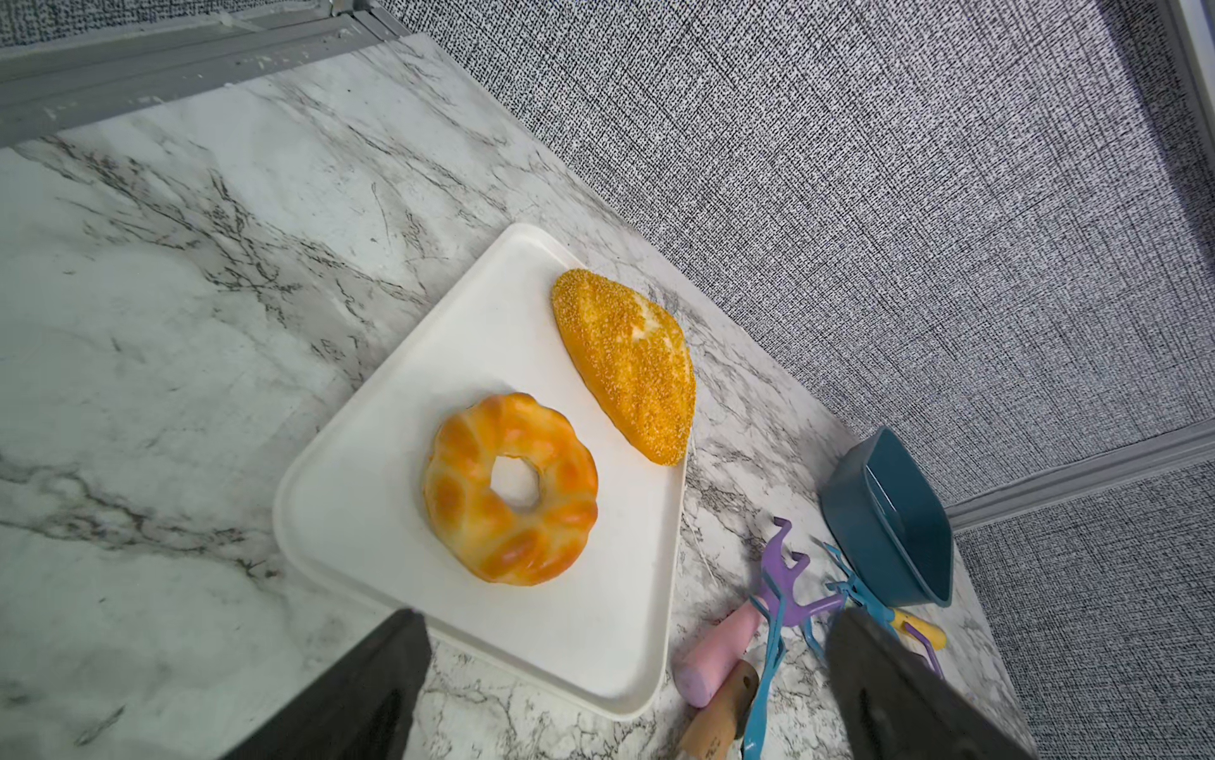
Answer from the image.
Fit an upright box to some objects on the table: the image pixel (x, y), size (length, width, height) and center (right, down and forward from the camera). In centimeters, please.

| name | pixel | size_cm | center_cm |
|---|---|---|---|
| pink cylindrical object | [698, 677] | [8.2, 2.5, 2.0] | [7.4, 16.9, 28.2] |

